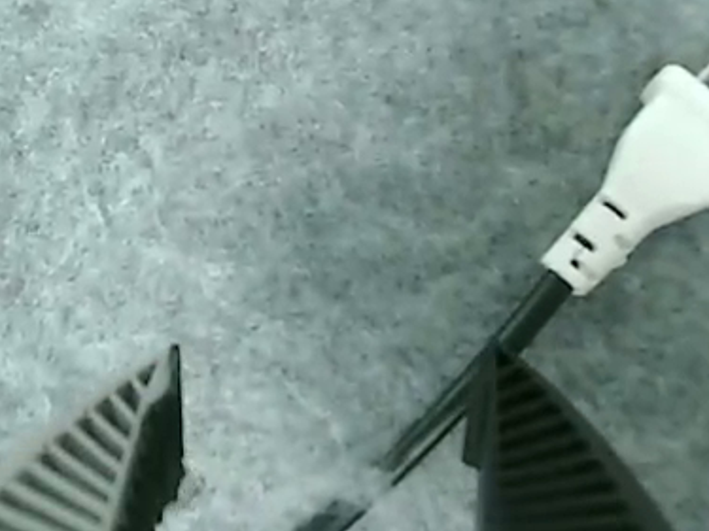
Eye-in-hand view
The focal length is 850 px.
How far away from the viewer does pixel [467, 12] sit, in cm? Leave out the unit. 16.0
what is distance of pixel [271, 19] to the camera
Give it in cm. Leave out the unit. 16.3
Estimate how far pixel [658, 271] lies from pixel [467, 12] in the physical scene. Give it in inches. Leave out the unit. 2.3
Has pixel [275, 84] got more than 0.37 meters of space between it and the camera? no
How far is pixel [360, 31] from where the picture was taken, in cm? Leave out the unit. 16.2
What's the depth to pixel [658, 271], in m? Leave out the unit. 0.156
